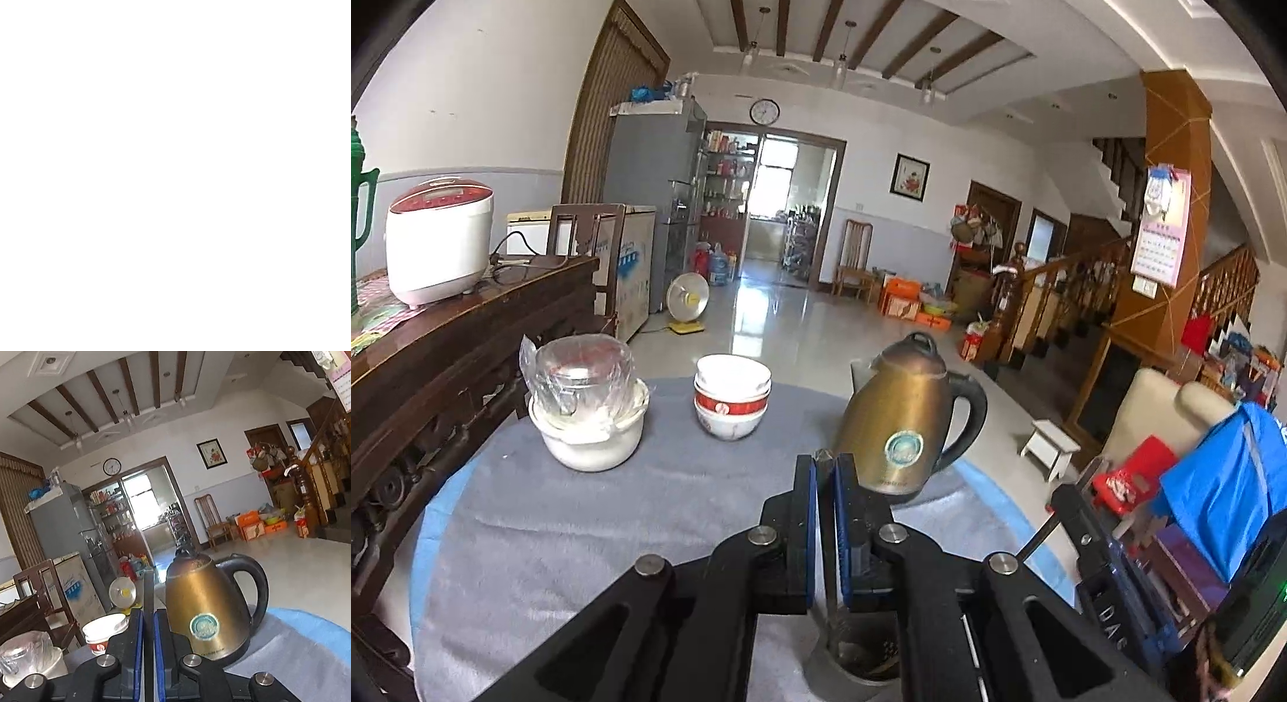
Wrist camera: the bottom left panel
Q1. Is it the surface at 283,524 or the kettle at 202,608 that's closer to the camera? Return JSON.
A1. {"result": "kettle at 202,608"}

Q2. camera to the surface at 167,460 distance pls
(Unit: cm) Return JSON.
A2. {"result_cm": 458.8}

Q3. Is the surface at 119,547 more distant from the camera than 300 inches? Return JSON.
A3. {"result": false}

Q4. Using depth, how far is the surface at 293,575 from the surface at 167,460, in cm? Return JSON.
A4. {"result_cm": 339.0}

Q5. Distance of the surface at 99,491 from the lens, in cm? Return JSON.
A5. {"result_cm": 457.9}

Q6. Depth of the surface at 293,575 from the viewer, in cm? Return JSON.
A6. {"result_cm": 197.7}

